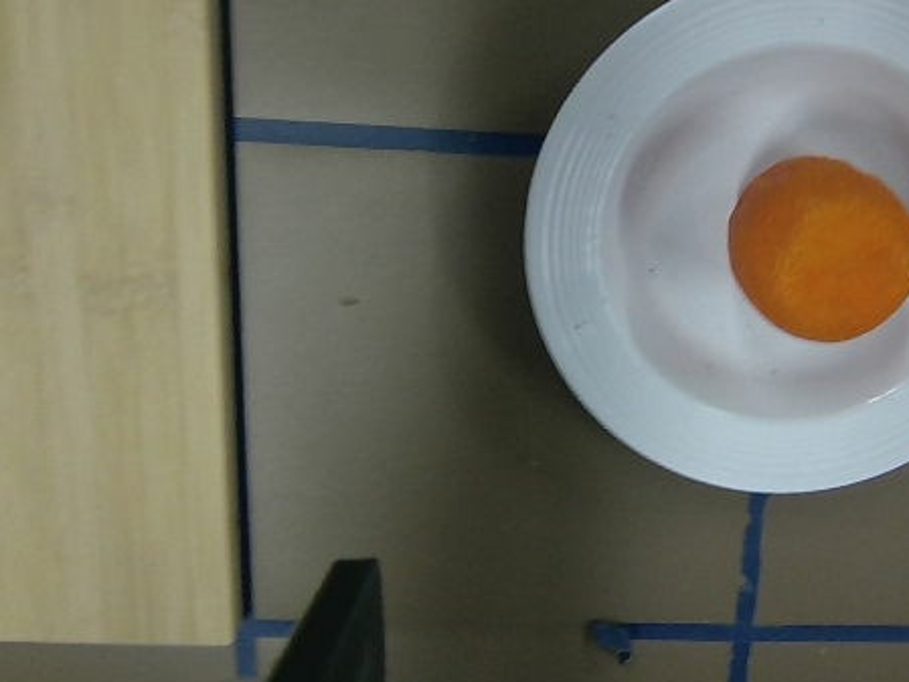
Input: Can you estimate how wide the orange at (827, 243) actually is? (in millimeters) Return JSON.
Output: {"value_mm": 74}
